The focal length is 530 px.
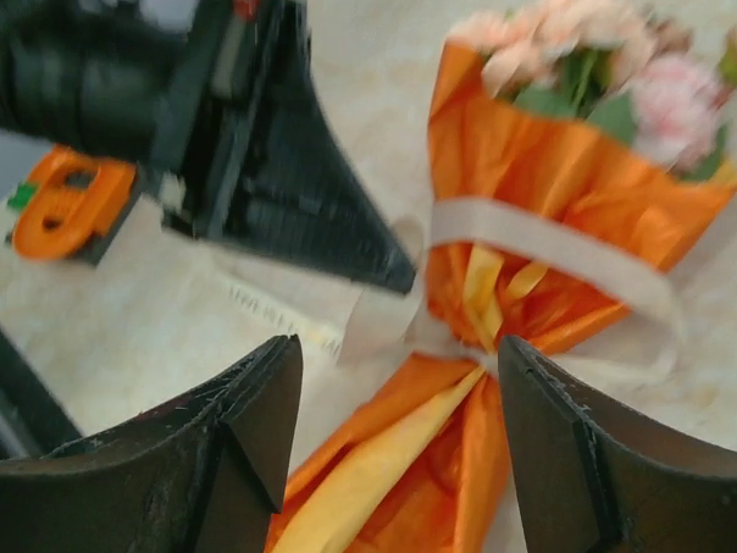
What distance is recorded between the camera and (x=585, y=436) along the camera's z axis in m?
0.078

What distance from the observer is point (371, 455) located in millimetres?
273

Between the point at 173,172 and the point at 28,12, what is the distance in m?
0.075

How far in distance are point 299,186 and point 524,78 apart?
247 millimetres

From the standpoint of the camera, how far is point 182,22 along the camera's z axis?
71.4 centimetres

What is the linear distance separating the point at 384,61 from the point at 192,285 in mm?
282

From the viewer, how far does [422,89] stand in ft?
1.593

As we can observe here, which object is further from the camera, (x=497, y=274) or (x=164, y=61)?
(x=497, y=274)

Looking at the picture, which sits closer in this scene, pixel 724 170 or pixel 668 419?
pixel 668 419

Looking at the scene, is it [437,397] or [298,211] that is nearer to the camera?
[298,211]

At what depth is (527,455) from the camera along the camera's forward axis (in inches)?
4.44

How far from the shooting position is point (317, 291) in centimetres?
42.0

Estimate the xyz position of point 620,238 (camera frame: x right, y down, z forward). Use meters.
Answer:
(0.147, -0.022, 0.296)

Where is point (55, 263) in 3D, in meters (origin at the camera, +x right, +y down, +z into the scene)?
(-0.304, -0.013, 0.537)

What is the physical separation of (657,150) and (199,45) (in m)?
0.272

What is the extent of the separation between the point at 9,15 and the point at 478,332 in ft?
0.820

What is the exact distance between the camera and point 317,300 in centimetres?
41.5

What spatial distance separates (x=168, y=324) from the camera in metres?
0.453

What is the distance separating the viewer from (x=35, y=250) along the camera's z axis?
510 millimetres

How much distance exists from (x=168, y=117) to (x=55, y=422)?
0.370m

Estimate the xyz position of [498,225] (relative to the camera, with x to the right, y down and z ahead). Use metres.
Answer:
(0.071, -0.028, 0.282)

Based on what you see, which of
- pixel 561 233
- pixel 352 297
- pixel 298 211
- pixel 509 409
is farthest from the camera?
pixel 352 297

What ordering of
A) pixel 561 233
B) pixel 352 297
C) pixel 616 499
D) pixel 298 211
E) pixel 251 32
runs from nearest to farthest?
1. pixel 616 499
2. pixel 251 32
3. pixel 298 211
4. pixel 561 233
5. pixel 352 297
